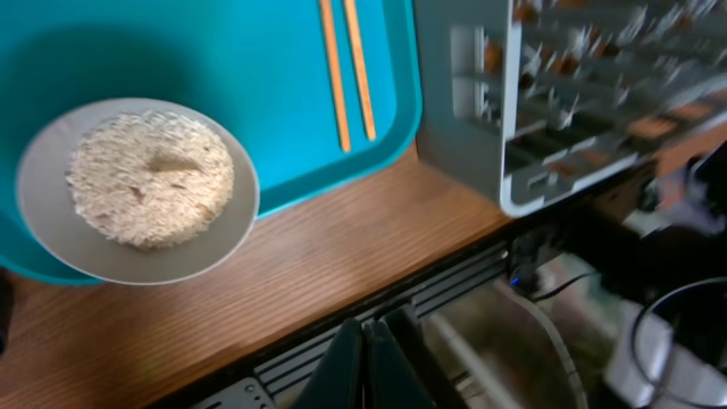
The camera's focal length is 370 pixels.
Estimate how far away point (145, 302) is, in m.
0.295
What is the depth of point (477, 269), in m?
0.429
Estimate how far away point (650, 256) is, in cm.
34.4
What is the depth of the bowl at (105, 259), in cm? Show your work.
Physical size ≈ 11.5 cm
Opposite edges: (138, 99), (138, 284)
Size in pixels = 284 − 99 = 185 px
Depth = focal length × physical size / size in pixels = 370 × 11.5 / 185 = 23.0 cm
